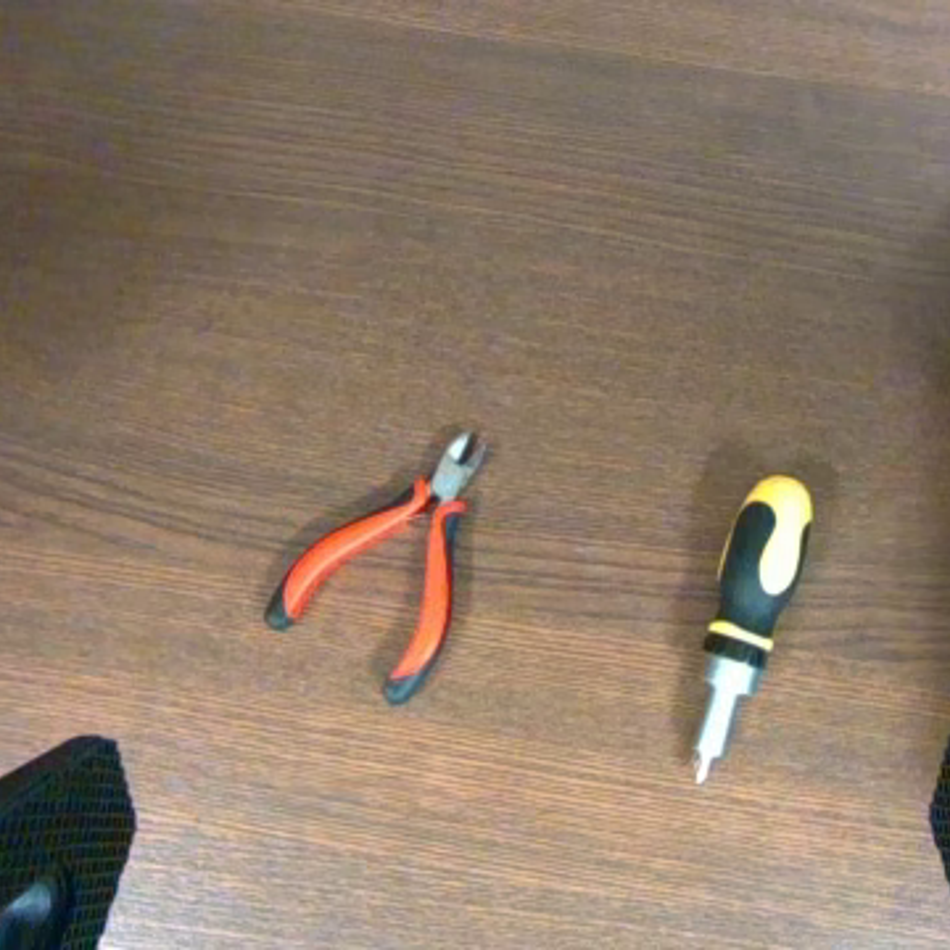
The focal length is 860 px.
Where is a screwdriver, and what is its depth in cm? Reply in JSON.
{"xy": [761, 563], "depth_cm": 32.1}
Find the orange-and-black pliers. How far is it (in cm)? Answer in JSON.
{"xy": [434, 497], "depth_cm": 34.7}
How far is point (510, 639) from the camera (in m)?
0.341
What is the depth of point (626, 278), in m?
0.386
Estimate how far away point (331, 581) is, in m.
0.346
